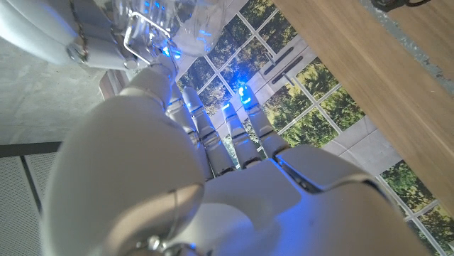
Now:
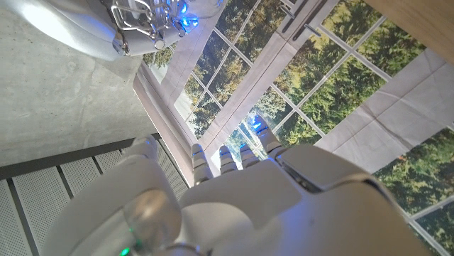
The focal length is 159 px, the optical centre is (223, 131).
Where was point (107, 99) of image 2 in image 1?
[62, 92]
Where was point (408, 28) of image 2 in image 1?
[354, 97]
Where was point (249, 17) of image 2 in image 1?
[237, 53]
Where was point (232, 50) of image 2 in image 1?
[217, 77]
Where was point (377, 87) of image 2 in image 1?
[332, 137]
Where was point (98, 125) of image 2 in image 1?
[40, 119]
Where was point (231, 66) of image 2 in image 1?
[214, 91]
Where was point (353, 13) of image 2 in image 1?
[319, 75]
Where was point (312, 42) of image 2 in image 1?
[287, 89]
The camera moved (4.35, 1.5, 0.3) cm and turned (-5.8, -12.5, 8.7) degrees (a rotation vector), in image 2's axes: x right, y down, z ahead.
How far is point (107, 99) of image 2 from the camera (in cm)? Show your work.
Match in image 1: (62, 92)
Lens distortion: small
With the camera's turn undone = (62, 92) rotated by (5.8, 12.5, -8.7) degrees = (114, 102)
Disparity in x = 114 - 107 = 7 px, too small to triangulate
Depth ≈ 105.5 cm
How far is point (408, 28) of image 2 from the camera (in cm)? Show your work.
Match in image 1: (354, 97)
Lens distortion: small, but non-square pixels can throw off triangulation
Depth ≈ 36.8 cm
